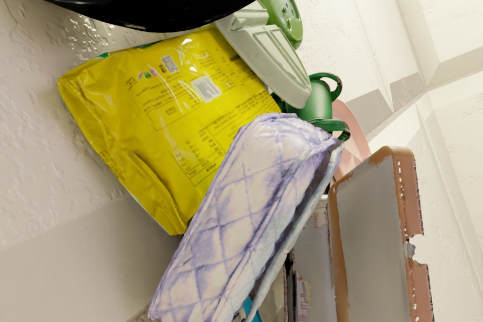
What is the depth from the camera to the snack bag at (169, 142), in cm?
47.2
